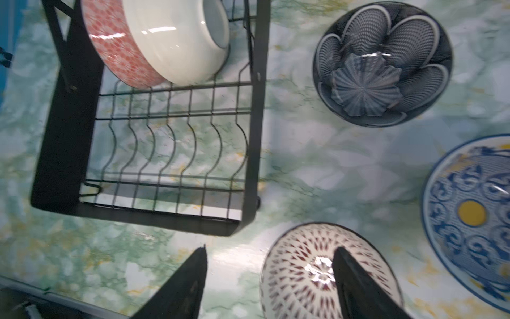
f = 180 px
[request] Would the cream-white bowl located at (177, 41) appear on the right or left if this photo were shown unmirrored?
a. right
b. left
[reply] b
[request] As a diptych made by cutting this image in two, which panel omits the part of the black-and-white patterned bowl located at (371, 80), left or right?
a. right
b. left
[reply] b
[request] If someone blew on the cream-white bowl located at (177, 41) from the side facing the middle of the photo, which way would it drift in the image, left or right?
a. right
b. left
[reply] b
